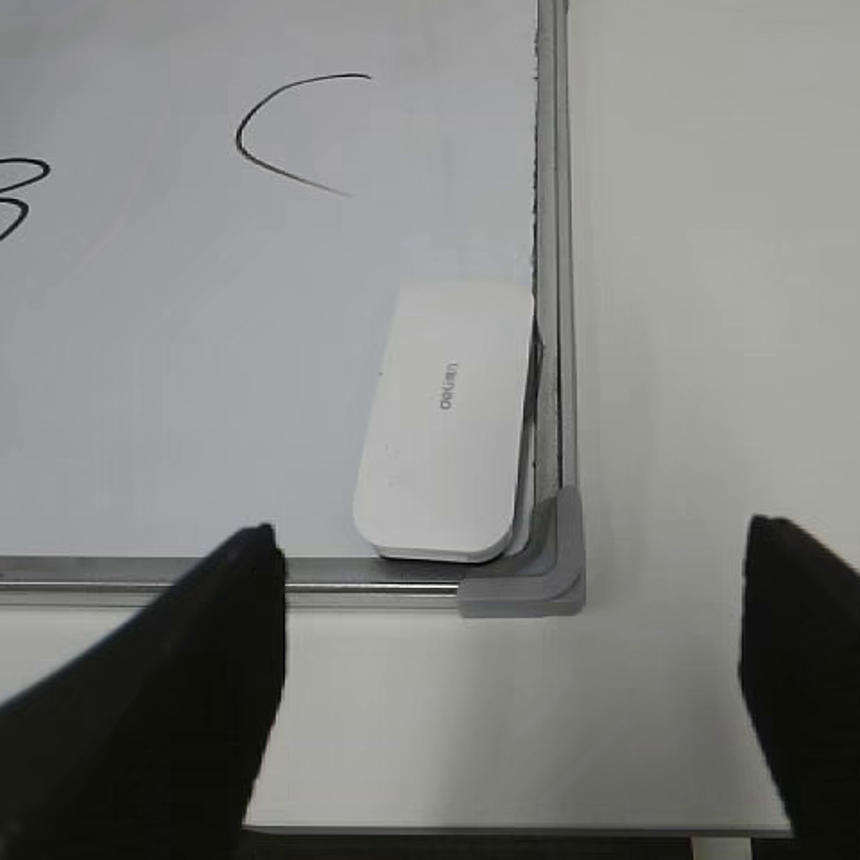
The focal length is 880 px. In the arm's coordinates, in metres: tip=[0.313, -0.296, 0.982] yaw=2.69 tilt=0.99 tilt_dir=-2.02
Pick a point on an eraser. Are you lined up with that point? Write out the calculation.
Eraser: at (445, 420)
Where the gripper would land if it went straight down: (508, 801)
Error right in the image ≈ -0.022 m
Error up in the image ≈ 0.130 m
Image right, in the arm's axes = (cos(yaw), sin(yaw)) = (cos(2.69), sin(2.69)) = (-0.900, 0.436)
Image up, in the arm's axes = (-sin(yaw), cos(yaw)) = (-0.436, -0.900)
Move = error right × image right + error up × image up = -0.022 × (-0.900, 0.436) + 0.130 × (-0.436, -0.900) = (-0.037, -0.127) m
New position = tip + move = (0.313, -0.296) + (-0.037, -0.127) = (0.276, -0.423) m
Length of the move = √((-0.037)² + (-0.127)²) = 0.132 m
Lined up (within 0.02 m)? 0.132 ≥ 0.02, so no
